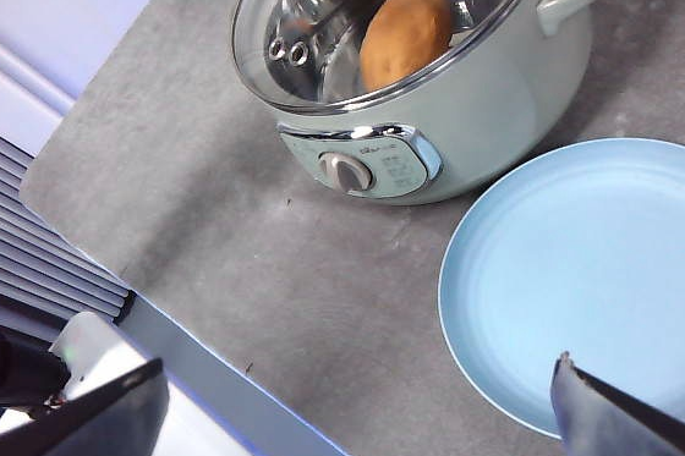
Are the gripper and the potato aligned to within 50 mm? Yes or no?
No.
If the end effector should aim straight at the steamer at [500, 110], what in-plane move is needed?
89 mm right, 38 mm up.
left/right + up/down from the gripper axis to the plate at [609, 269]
160 mm right, 58 mm down.
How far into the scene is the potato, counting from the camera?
386 mm.
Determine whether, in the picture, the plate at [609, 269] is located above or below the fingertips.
Above.
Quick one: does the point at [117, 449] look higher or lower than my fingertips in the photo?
Lower.
